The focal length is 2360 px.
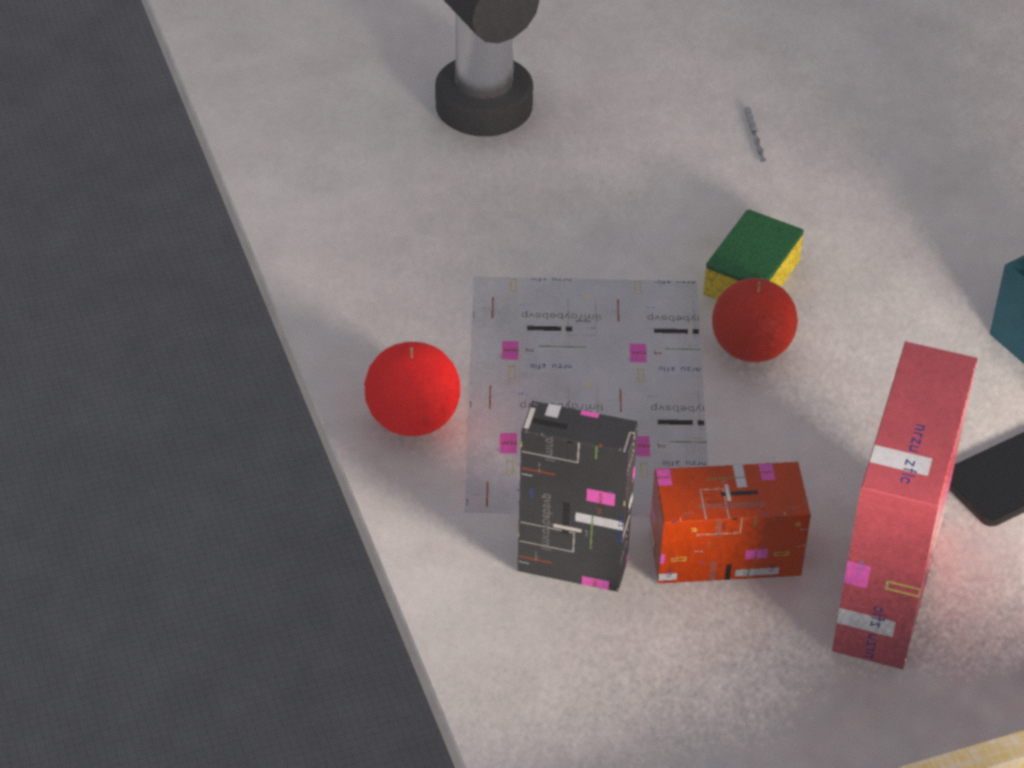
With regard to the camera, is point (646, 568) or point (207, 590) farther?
point (207, 590)

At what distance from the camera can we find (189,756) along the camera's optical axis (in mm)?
2625

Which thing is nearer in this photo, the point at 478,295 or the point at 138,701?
the point at 478,295

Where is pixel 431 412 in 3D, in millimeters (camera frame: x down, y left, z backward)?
(24, 69, -2024)

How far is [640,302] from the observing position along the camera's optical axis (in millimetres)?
2195

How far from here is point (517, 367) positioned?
2131 mm

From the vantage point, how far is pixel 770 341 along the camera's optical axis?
2098 millimetres

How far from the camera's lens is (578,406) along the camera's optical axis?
2.098 metres

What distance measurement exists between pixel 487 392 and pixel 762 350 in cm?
24.8

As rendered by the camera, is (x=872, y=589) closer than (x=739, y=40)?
Yes

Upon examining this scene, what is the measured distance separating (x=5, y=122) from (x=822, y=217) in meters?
1.538

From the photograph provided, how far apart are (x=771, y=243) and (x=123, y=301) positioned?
1.215 meters

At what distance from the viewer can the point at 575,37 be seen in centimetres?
248.1

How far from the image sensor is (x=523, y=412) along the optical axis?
2.092 meters

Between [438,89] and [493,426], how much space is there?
0.440 m

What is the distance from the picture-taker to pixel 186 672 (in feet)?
8.884

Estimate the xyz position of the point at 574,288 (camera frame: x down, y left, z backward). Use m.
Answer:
(-0.089, -0.058, -2.207)
